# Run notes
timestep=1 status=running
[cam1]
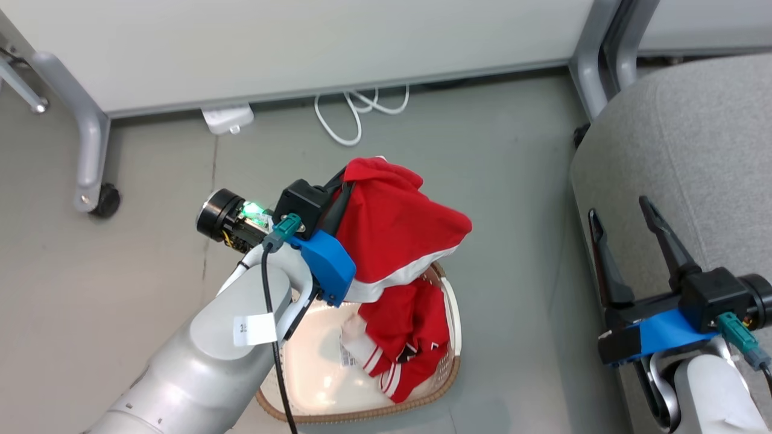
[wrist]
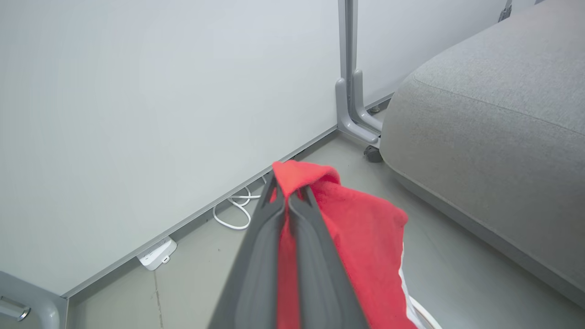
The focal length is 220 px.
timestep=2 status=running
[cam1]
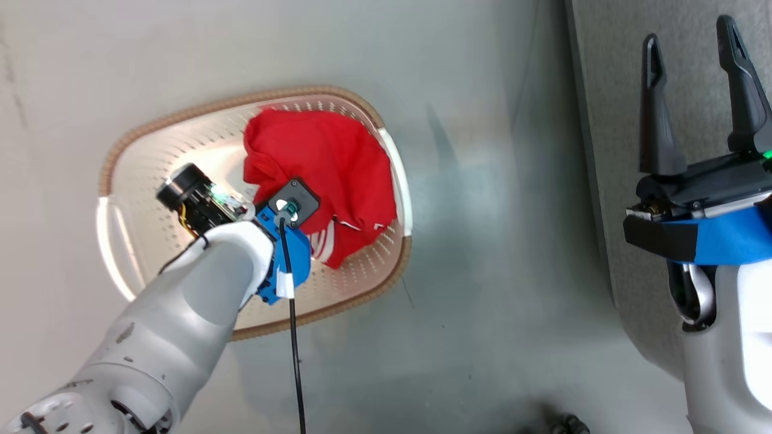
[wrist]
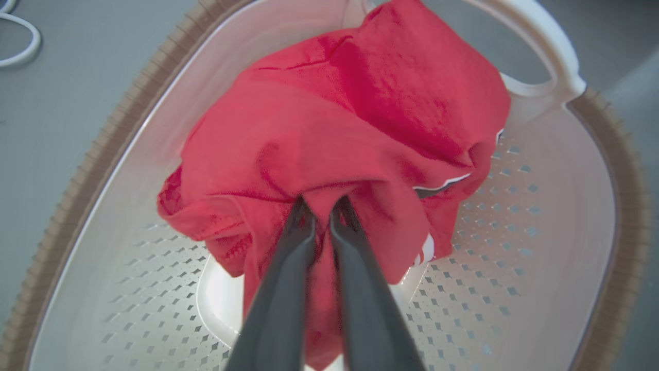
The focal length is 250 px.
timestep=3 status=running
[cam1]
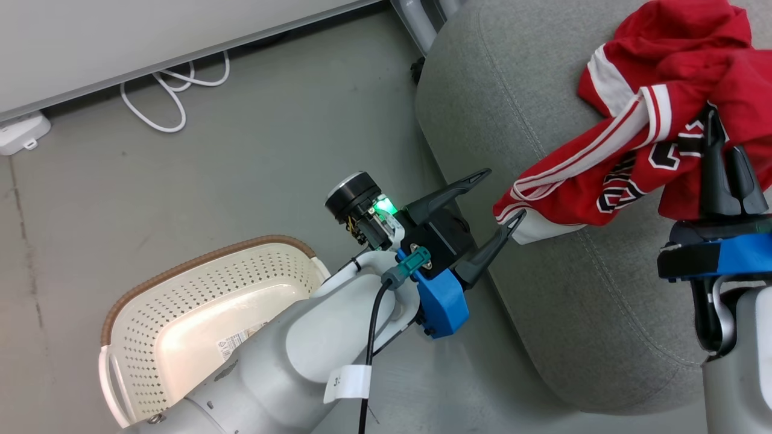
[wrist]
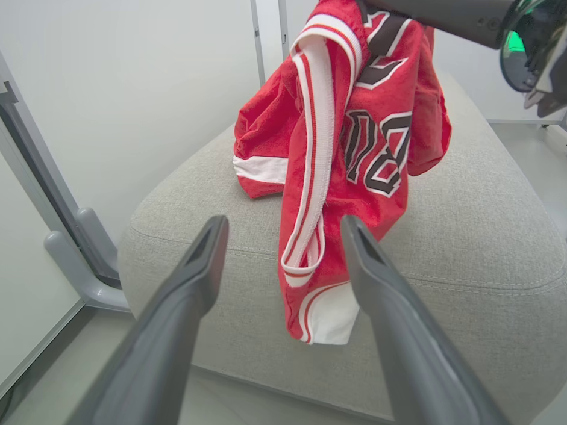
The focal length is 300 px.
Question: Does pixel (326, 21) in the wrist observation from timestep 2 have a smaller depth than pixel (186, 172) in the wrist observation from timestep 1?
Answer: yes

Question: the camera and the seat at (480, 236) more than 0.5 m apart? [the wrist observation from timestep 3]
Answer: no

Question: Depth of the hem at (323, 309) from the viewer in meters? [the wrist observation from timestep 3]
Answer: 0.223

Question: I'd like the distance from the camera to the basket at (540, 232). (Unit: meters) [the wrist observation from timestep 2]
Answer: 0.137

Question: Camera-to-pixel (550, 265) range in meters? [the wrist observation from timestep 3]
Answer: 0.257

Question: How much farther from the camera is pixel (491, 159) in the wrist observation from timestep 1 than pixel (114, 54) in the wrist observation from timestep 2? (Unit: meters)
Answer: 0.067

